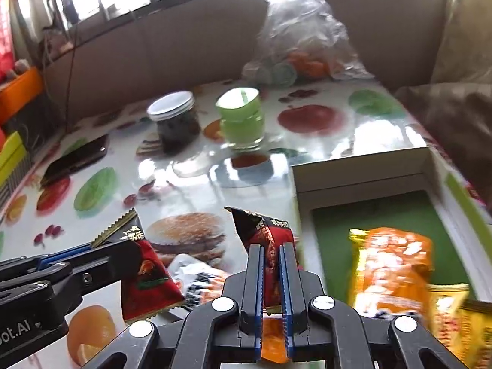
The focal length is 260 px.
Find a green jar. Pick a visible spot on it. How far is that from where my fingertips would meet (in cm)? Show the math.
Where the fingertips would meet: at (269, 255), depth ≈ 12.9 cm
Green jar: at (238, 106), depth ≈ 29.7 cm
Forward = object depth − fingertip depth = 29.7 − 12.9 = 16.8 cm
Right of the fingertips ≈ -3.5 cm
Down from the fingertips ≈ -12.5 cm
Straight-line distance = √(forward² + right² + down²) = √(16.8² + (-3.5)² + (-12.5)²) = 21.2 cm
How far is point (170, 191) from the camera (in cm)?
29.6
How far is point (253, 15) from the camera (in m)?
0.490
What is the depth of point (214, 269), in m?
0.210
